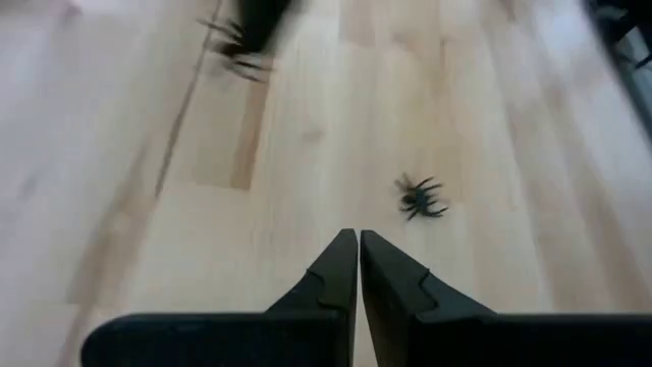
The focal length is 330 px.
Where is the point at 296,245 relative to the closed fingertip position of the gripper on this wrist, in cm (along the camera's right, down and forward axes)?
(-2.6, 1.0, 5.4)

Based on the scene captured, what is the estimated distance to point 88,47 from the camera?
188 mm

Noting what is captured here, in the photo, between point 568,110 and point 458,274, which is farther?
point 568,110

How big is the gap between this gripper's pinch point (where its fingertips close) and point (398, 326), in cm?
4.4

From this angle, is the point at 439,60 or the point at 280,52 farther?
the point at 439,60

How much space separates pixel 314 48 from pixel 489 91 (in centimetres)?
13.7

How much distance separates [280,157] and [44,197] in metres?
0.11

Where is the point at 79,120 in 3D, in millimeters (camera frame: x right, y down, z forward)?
(-127, -34, 167)

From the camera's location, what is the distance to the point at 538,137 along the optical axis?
9.50 inches

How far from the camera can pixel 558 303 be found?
0.18m

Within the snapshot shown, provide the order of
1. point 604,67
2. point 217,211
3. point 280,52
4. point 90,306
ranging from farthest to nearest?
1. point 604,67
2. point 280,52
3. point 217,211
4. point 90,306

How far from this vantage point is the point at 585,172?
0.772 feet

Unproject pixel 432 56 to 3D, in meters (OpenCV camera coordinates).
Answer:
(0.081, -0.101, 0.255)

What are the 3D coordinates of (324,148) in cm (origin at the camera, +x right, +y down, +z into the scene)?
(-0.2, -2.2, 19.4)

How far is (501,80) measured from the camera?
0.858ft

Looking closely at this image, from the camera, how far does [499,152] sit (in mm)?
225

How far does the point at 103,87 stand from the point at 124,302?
0.385ft

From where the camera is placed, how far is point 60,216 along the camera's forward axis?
0.14 metres

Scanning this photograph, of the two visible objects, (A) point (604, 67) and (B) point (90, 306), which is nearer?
(B) point (90, 306)

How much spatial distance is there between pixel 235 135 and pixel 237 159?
0.02 m

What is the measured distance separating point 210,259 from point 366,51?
0.18 metres

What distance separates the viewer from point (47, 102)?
0.550 ft

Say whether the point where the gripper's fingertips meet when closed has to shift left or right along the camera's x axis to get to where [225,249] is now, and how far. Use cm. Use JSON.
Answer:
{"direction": "left", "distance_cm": 5.9}

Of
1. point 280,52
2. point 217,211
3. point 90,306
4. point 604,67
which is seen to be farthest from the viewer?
point 604,67

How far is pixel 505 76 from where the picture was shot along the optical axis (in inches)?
10.42

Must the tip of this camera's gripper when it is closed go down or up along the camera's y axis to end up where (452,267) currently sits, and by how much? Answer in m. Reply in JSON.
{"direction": "down", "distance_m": 0.025}

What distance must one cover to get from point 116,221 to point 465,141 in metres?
0.21
